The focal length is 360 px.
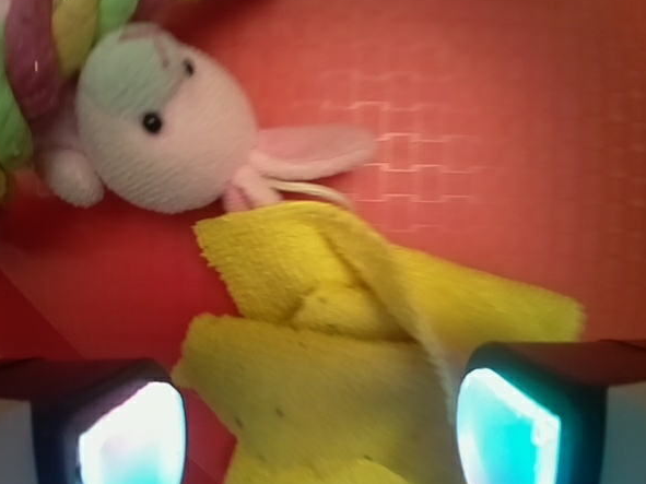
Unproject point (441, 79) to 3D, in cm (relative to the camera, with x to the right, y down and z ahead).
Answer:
(3.2, -4.3, 9.7)

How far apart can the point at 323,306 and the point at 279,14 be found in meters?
0.075

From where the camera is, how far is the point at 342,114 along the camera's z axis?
9.5cm

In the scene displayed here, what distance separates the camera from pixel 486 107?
0.322ft

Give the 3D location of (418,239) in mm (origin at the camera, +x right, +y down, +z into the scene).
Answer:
(26, -1, 100)

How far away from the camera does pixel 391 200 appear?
9.8cm

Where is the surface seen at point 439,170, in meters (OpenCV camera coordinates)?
(0.032, -0.019, 0.099)

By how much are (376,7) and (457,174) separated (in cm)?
4.9

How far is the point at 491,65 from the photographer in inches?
3.82

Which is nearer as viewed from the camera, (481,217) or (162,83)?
(162,83)

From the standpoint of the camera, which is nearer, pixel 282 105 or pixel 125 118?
pixel 125 118

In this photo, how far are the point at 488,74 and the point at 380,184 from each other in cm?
4.2

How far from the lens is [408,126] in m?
0.097

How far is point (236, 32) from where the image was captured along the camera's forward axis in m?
0.091

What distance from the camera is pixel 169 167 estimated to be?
2.75 inches

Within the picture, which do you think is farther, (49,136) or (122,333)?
(122,333)

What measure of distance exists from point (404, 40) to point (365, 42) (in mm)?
11

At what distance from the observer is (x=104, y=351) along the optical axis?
0.327ft

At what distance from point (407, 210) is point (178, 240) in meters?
0.063

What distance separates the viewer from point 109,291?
9.8cm
